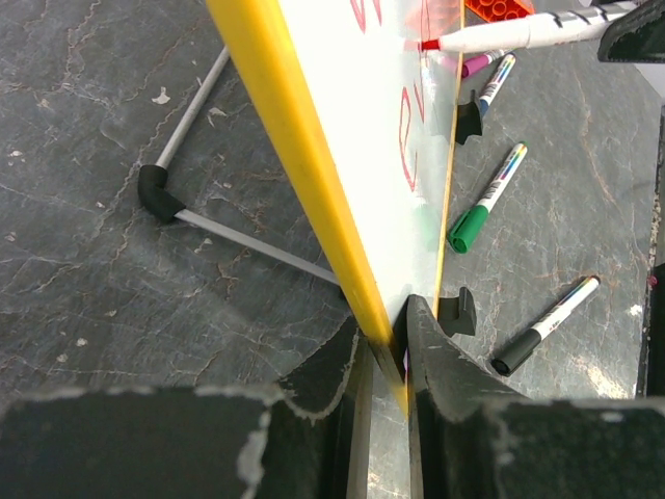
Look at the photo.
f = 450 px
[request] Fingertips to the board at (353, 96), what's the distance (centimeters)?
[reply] 8.5 centimeters
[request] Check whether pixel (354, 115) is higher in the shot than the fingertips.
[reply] Yes
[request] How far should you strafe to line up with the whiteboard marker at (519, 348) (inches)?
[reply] Right 2.9 inches
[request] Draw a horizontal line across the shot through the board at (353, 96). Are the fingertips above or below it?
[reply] Below
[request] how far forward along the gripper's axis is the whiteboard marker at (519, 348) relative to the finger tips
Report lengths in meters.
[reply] 0.044 meters
